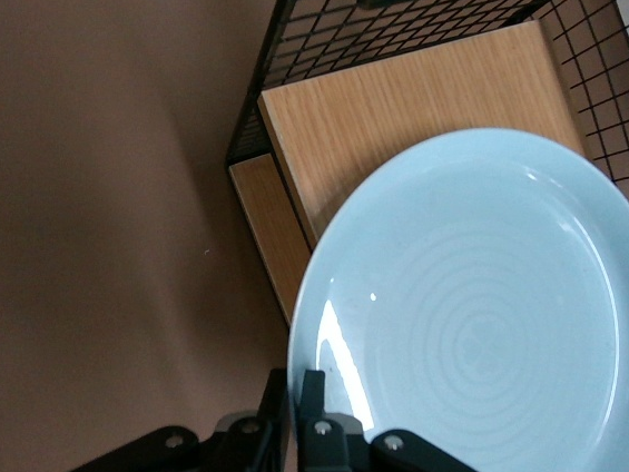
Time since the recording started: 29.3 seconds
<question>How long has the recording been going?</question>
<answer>The recording has been going for 29.3 seconds.</answer>
<question>The plate at pixel x=492, y=306 from the point at x=487, y=323, distance?</question>
<answer>About 0.7 cm</answer>
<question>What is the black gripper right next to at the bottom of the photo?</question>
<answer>The rim of the plate</answer>
<question>Give the depth of the plate at pixel x=492, y=306 relative to the camera.</question>
<answer>About 17.2 cm</answer>
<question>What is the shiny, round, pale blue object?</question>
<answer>A plate</answer>
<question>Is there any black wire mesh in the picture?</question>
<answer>Yes, there is black wire mesh near the top.</answer>
